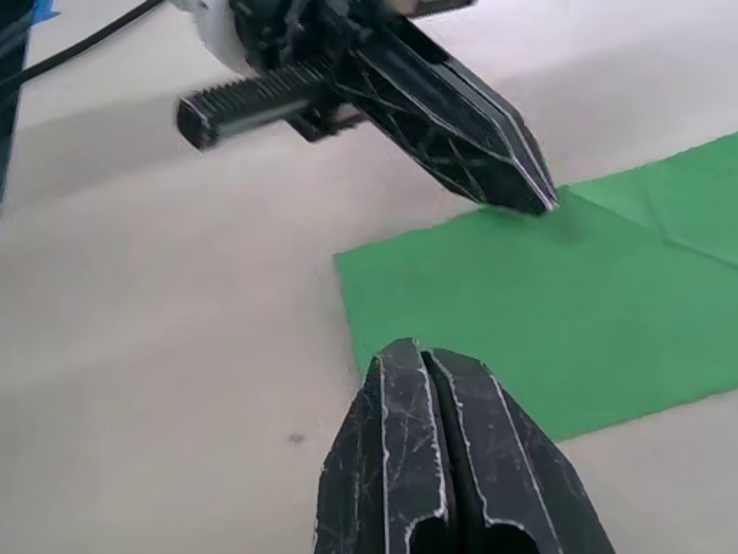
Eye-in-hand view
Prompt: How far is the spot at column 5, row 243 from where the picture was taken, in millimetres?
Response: 275 millimetres

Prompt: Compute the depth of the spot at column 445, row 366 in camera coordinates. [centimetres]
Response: 8.0 centimetres

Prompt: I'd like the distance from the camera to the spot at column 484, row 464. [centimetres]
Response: 6.2 centimetres

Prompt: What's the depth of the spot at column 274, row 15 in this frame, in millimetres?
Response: 169 millimetres

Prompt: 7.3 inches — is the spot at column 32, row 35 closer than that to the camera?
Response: no

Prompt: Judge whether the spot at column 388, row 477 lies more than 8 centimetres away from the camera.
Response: no

